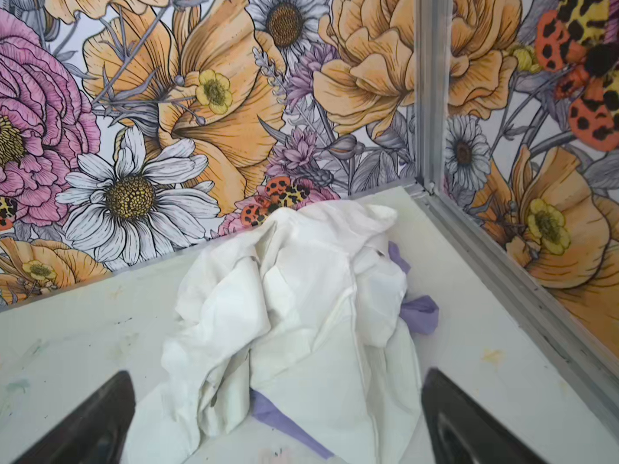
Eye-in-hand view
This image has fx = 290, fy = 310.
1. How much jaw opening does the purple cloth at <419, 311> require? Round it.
approx. 3 centimetres
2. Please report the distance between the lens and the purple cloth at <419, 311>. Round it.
approx. 31 centimetres
